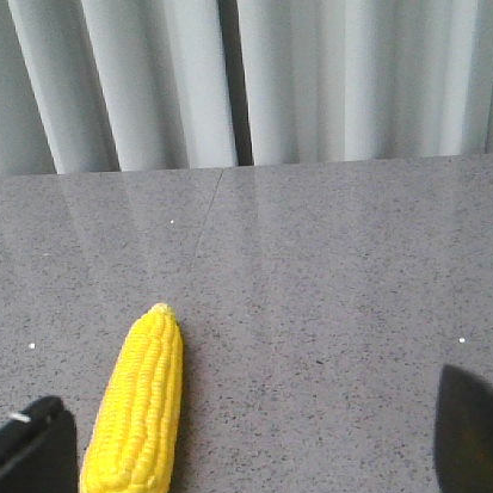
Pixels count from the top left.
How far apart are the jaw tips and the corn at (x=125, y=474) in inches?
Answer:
8.6
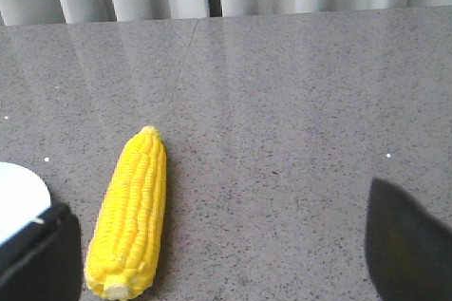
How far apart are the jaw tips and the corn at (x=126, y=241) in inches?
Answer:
8.8
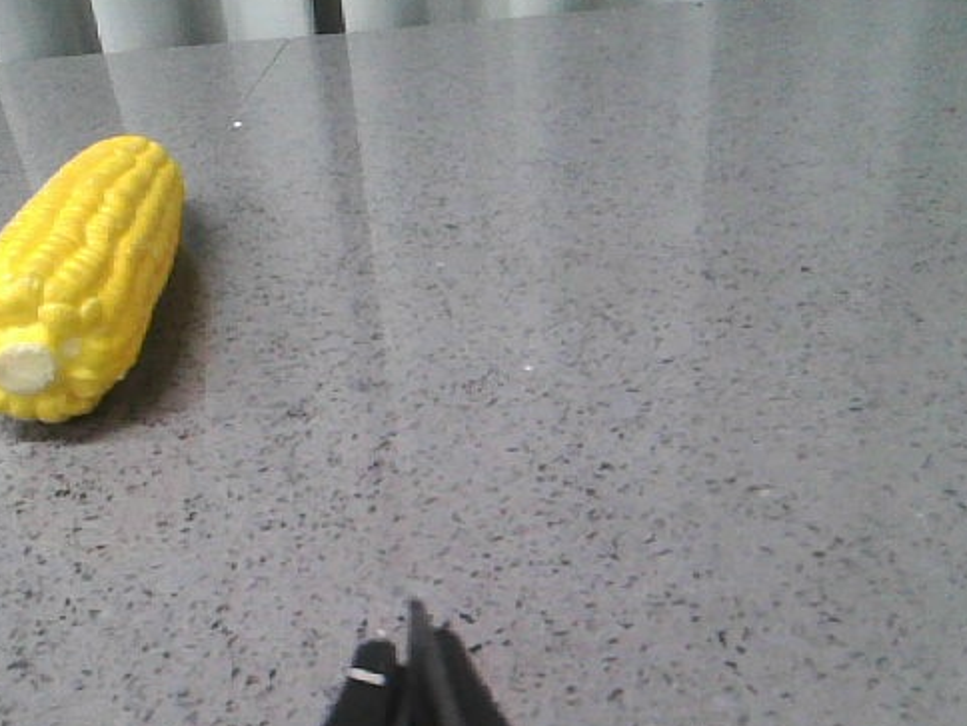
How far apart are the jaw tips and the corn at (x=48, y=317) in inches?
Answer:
6.9
